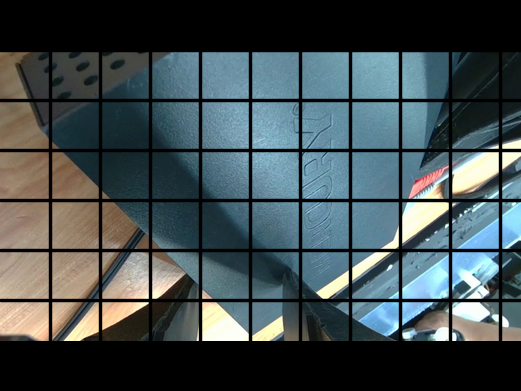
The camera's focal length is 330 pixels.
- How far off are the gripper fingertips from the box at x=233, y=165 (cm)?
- Approx. 7.6 cm.
